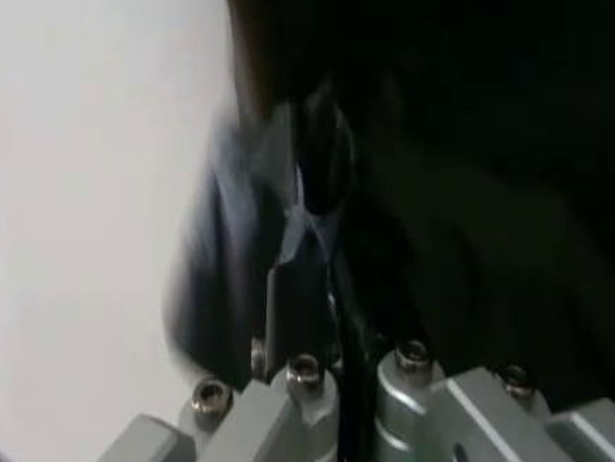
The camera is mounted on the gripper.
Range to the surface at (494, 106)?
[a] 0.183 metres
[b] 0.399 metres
[a] 0.183 metres
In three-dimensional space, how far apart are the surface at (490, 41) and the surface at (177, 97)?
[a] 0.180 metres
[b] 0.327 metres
[a] 0.180 metres
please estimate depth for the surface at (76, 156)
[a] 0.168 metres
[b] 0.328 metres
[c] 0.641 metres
[b] 0.328 metres
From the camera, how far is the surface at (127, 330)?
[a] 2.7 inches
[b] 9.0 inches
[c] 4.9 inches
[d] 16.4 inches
[d] 16.4 inches
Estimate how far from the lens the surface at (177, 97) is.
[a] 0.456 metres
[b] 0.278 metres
[b] 0.278 metres
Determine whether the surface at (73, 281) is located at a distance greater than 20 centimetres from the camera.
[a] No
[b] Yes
[b] Yes
